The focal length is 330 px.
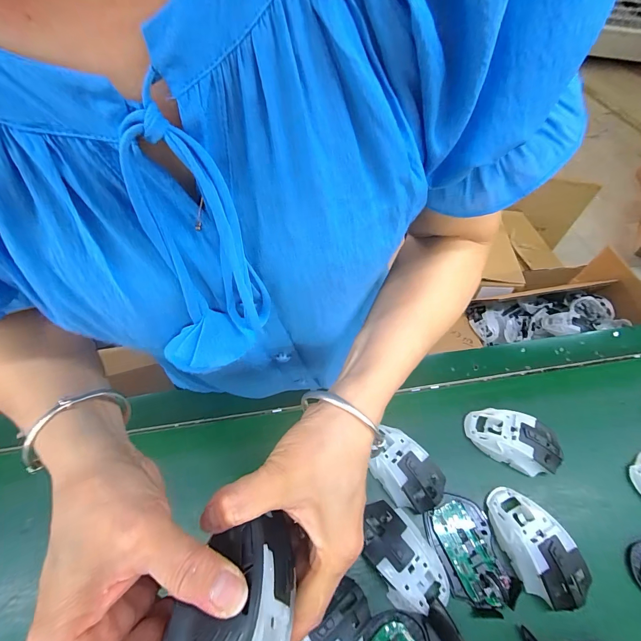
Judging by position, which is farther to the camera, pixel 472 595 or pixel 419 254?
pixel 472 595

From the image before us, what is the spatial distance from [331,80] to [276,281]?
10.2cm

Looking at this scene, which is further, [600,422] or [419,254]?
[600,422]

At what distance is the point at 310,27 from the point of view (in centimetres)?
12.2

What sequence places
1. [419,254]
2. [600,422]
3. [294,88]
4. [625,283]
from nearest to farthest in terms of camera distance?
1. [294,88]
2. [419,254]
3. [600,422]
4. [625,283]

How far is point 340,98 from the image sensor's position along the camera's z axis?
13.8 centimetres

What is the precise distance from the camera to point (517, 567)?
0.359 m

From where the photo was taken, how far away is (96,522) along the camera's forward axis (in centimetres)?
14.8

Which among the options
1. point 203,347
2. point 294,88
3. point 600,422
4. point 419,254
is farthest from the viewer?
point 600,422

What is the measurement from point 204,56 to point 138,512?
190mm

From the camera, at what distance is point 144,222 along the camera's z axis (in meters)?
0.157

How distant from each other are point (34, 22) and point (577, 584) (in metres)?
0.566

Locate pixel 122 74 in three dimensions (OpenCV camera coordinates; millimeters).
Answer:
(-74, -91, 123)

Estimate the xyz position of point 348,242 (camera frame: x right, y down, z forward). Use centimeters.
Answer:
(1.5, -4.2, 18.1)

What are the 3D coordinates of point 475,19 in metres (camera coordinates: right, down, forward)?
(0.058, -0.113, 0.124)

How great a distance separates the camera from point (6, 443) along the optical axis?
46.7 centimetres

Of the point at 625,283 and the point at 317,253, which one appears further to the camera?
the point at 625,283

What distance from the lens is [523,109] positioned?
154 mm

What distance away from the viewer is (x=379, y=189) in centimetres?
16.7

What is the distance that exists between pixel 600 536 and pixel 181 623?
1.544ft

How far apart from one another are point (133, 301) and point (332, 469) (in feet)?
0.464

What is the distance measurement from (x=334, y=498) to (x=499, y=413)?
0.348 meters

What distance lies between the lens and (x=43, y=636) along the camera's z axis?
5.19 inches
